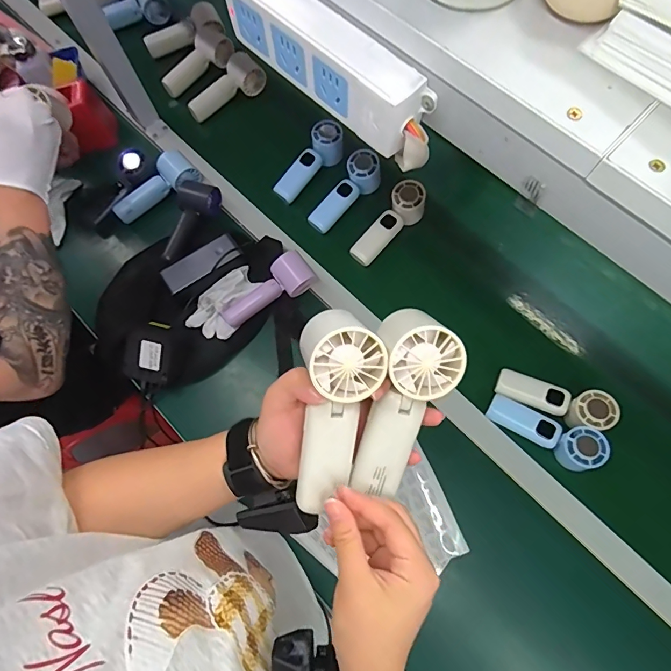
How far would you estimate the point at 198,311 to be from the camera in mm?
657

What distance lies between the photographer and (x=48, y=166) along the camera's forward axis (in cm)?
49.0

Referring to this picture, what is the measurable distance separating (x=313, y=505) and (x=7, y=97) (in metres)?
0.544

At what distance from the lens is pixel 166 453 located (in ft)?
1.201

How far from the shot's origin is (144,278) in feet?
2.305

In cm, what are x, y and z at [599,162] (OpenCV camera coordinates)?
(14.0, -9.2, 22.5)

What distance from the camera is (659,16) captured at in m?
0.217

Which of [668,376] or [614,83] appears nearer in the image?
[614,83]

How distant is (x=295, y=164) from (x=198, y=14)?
14.84 inches

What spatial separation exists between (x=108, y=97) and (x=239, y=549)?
2.673ft

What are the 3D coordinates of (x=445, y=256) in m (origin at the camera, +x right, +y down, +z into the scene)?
(0.189, -0.135, 0.727)

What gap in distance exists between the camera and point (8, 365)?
49.2 cm

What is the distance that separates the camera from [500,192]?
0.707 m

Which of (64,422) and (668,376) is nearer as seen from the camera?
(668,376)

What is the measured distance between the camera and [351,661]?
0.891 feet

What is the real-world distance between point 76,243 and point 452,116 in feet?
2.242

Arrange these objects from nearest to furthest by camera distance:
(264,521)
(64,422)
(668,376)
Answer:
(264,521) < (668,376) < (64,422)

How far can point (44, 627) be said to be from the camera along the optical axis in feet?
0.701

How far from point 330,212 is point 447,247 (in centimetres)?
20.8

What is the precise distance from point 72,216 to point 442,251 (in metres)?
0.644

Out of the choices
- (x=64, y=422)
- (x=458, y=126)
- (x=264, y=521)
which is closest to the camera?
(x=458, y=126)

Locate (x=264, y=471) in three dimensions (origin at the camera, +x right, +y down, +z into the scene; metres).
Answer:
(-0.057, 0.109, 0.342)

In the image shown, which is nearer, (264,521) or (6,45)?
(264,521)
